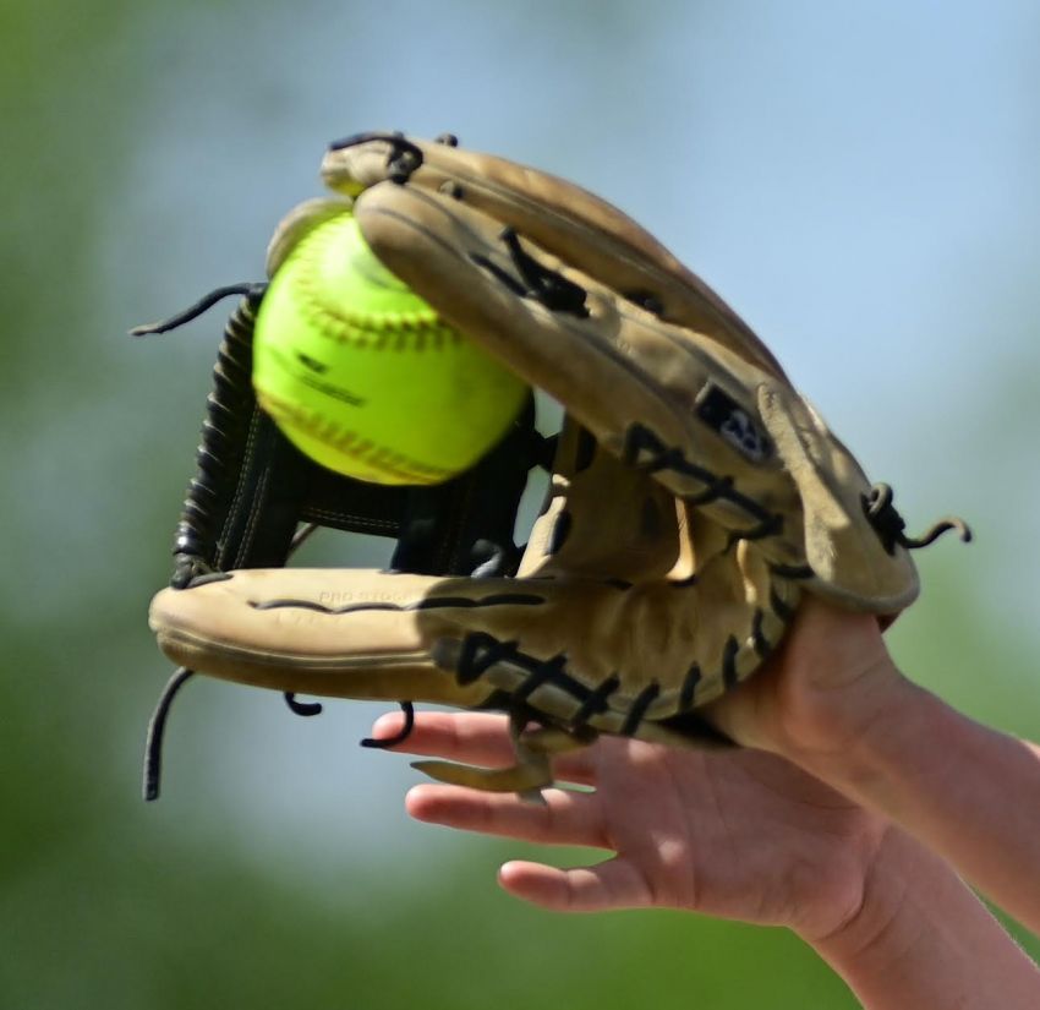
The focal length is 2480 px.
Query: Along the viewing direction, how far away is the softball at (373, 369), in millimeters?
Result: about 875 millimeters
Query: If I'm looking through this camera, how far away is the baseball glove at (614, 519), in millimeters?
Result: about 932 millimeters
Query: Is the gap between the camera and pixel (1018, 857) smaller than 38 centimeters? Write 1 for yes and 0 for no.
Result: 0
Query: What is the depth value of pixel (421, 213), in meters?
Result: about 0.831 meters
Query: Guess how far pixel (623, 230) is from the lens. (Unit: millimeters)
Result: about 875 millimeters
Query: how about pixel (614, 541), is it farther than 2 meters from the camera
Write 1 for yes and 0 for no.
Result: 0
